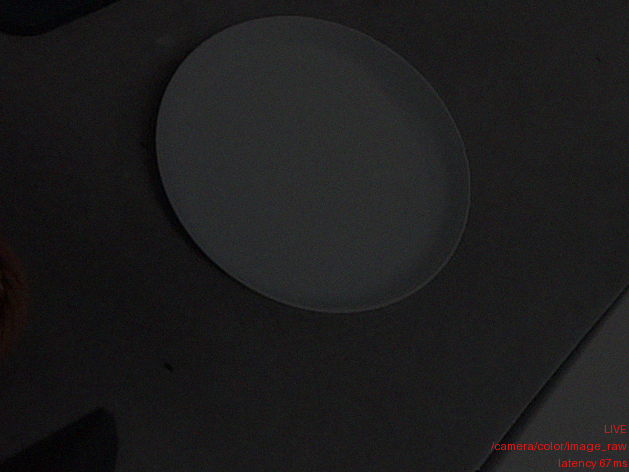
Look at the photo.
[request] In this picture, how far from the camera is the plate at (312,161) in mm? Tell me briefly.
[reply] It's about 427 millimeters away.
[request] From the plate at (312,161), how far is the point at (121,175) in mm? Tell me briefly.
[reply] ~107 millimeters
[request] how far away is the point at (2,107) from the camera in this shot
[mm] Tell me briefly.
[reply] 388 millimeters, roughly.
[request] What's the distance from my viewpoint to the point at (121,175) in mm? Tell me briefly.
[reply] I'd estimate 393 millimeters.
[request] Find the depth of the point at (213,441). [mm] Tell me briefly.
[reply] Looks like 357 millimeters.
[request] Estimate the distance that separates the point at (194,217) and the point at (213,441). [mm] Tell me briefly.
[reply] Estimated: 117 millimeters.
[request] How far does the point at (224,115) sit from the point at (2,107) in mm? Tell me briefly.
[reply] About 113 millimeters apart.
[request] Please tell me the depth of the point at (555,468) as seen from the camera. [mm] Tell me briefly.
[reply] Somewhere near 404 millimeters.
